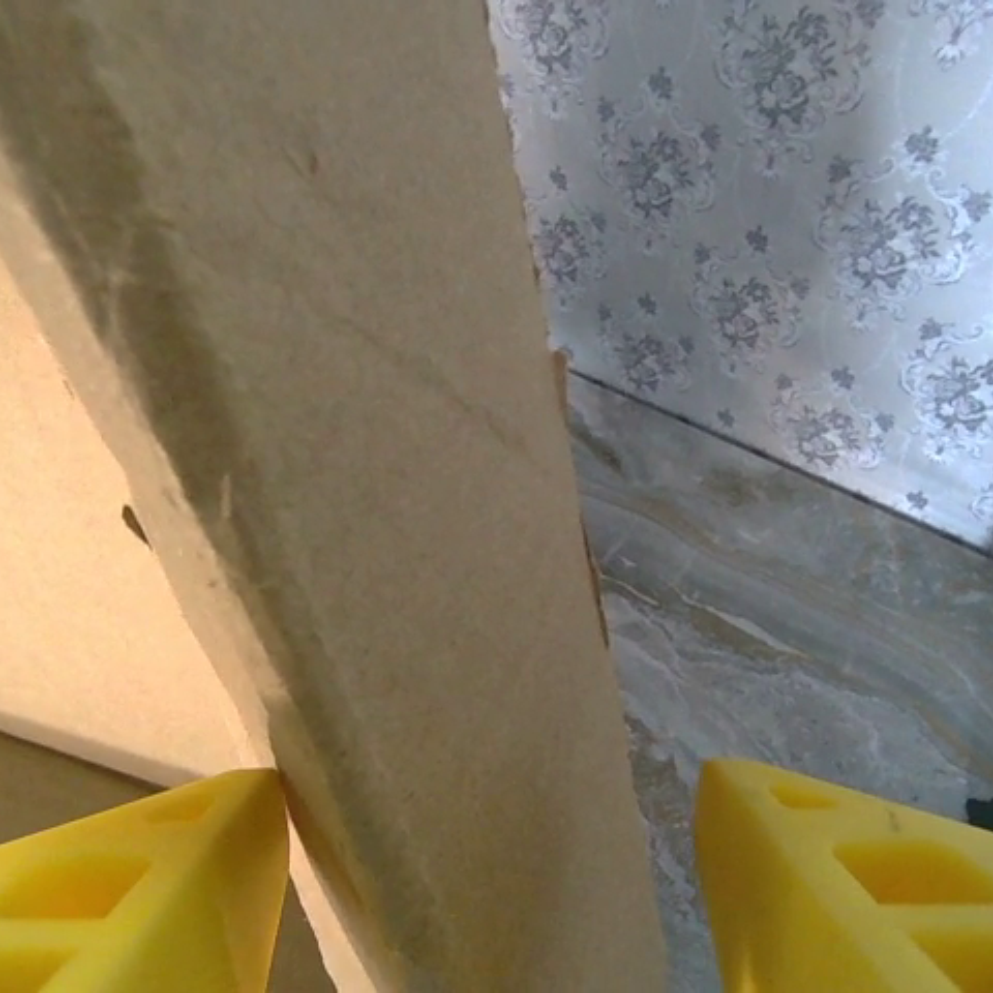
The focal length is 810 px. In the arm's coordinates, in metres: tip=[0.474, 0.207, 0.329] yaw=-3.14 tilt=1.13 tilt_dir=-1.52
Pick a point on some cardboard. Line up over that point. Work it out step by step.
Cardboard: pixel (311, 412)
Where the gripper would land: (491, 803)
Offset right in the picture ~ -0.009 m
Offset up in the picture ~ 0.014 m
Picture right, in the arm's axes = (cos(yaw), sin(yaw)) = (cos(-3.14), sin(-3.14)) = (-1.000, -0.002)
Picture up, in the arm's axes = (-sin(yaw), cos(yaw)) = (0.002, -1.000)
Move = offset right * picture right + offset up * picture up = -0.009 * (-1.000, -0.002) + 0.014 * (0.002, -1.000) = (0.009, -0.014) m
Goal = tip + move = (0.474, 0.207) + (0.009, -0.014) = (0.483, 0.193) m
Distance to move = sqrt(0.009**2 + (-0.014)**2) = 0.017 m
Already lined up (within 0.02 m)? 0.017 < 0.02, so yes
